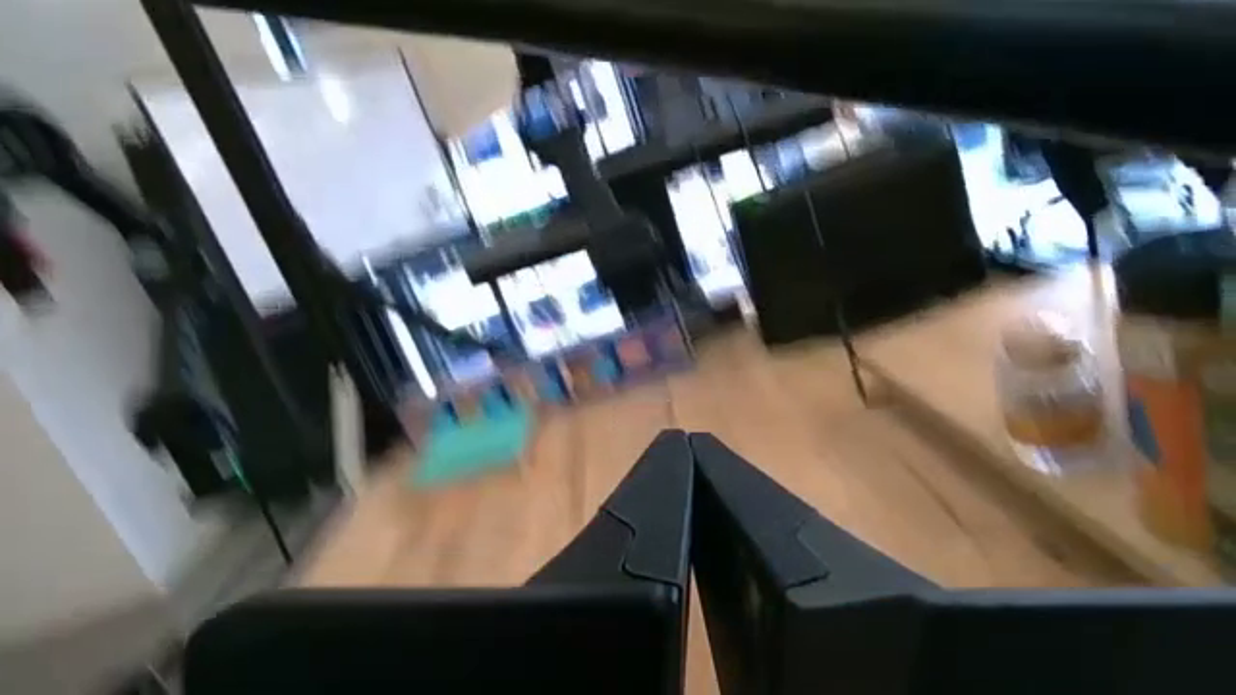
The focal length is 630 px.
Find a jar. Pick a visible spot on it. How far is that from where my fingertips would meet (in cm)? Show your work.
Where the fingertips would meet: pixel (689, 458), depth: about 10.9 cm
Jar: pixel (1049, 387), depth: about 27.9 cm
Ahead = object depth - fingertip depth = 27.9 - 10.9 = 17.0 cm
Right of the fingertips: about 17.8 cm
Down from the fingertips: about -0.3 cm
Distance = sqrt(ahead^2 + right^2 + down^2) = sqrt(17.0^2 + 17.8^2 + (-0.3)^2) = 24.6 cm
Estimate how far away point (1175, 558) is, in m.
0.226
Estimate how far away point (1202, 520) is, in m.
0.215
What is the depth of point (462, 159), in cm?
263.4
